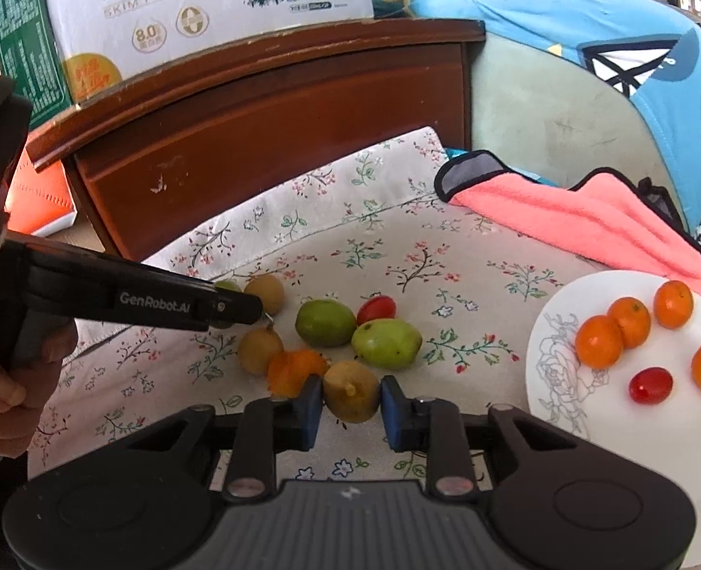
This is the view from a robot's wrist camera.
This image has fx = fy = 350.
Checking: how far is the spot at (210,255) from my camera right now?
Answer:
That's 298 mm.
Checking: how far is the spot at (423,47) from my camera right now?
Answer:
That's 328 mm.
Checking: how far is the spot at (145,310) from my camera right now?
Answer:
That's 115 mm.
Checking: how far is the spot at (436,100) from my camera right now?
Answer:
That's 382 mm.
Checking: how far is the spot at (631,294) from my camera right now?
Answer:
That's 193 mm.
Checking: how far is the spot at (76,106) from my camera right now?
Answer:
That's 198 mm.
